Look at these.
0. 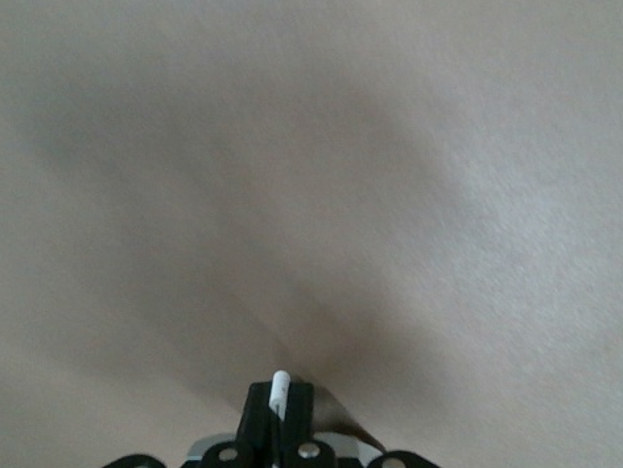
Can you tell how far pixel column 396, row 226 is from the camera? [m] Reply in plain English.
From the lens, pixel column 396, row 226 is about 0.150m away.
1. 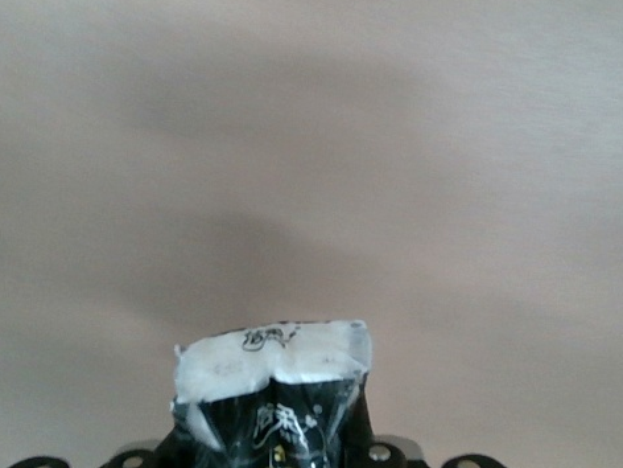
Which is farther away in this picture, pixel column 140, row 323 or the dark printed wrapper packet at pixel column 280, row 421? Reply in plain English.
Out of pixel column 140, row 323 and the dark printed wrapper packet at pixel column 280, row 421, the one further from the camera is pixel column 140, row 323.
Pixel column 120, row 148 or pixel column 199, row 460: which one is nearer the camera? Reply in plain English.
Out of pixel column 120, row 148 and pixel column 199, row 460, closest to the camera is pixel column 199, row 460.
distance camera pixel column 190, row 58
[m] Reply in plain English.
From the viewpoint of this photo, pixel column 190, row 58 is 0.220m away.
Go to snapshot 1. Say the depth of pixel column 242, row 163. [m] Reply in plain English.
The range from the camera to pixel column 242, row 163 is 0.229m.
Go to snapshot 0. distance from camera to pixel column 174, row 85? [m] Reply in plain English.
The picture puts pixel column 174, row 85 at a depth of 0.150m.
